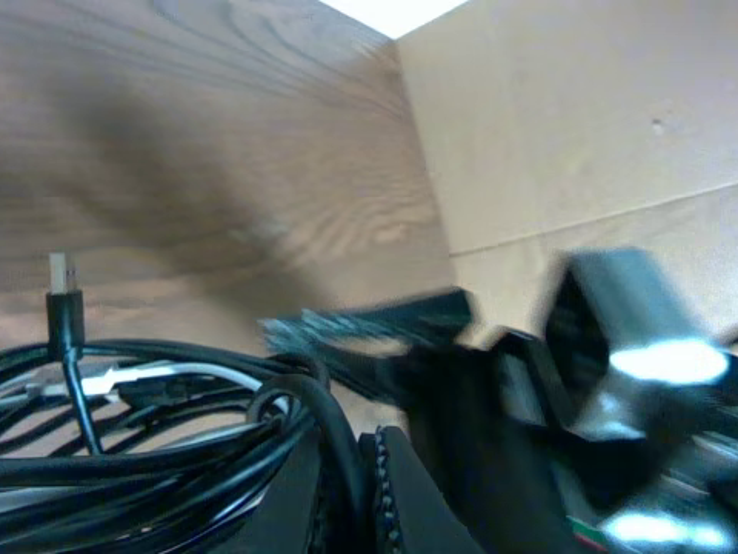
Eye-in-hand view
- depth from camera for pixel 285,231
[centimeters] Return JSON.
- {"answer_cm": 52.0}
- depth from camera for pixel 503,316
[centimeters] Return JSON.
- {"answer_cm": 91.4}
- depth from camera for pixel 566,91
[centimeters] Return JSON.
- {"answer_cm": 79.1}
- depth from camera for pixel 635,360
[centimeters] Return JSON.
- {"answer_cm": 12.0}
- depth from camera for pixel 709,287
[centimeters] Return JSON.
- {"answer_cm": 76.1}
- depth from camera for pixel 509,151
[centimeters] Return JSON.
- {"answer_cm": 84.9}
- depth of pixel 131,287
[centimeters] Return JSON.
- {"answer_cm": 35.3}
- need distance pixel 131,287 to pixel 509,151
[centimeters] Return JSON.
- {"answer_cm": 67.8}
